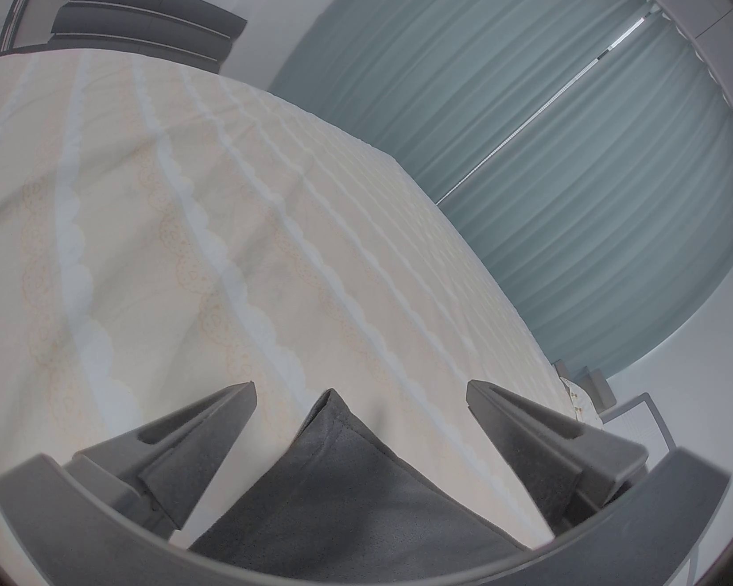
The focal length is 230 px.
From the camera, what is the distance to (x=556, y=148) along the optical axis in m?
0.853

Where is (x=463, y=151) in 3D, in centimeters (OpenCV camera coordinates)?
(54.5, -77.0, 106.7)

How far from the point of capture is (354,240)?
0.244 m

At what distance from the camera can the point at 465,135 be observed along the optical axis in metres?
1.030

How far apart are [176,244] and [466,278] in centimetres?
54.7

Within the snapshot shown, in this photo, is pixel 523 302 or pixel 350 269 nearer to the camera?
pixel 350 269

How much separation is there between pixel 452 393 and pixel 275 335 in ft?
0.580

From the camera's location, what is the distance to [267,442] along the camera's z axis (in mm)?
88

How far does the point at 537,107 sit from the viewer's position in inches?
31.69

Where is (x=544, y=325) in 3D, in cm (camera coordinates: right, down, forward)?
(109.6, 21.6, 121.1)

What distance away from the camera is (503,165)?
1.011 meters

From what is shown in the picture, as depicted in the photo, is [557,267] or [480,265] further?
[557,267]

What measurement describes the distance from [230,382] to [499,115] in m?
1.496

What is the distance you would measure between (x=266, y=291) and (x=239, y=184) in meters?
0.105

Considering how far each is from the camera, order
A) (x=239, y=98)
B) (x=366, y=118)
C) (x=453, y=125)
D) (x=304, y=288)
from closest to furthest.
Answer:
(x=304, y=288)
(x=239, y=98)
(x=453, y=125)
(x=366, y=118)

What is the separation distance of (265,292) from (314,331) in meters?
0.039

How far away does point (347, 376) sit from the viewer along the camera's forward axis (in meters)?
0.141

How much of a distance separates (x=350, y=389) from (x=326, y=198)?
0.692 feet

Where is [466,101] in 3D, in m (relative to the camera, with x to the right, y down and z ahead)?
(0.561, -1.039, 0.948)

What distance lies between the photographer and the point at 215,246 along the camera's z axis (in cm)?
12.1

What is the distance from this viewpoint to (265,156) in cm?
21.4

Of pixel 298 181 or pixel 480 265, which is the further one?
pixel 480 265

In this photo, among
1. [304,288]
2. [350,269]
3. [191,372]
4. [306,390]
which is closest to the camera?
[191,372]
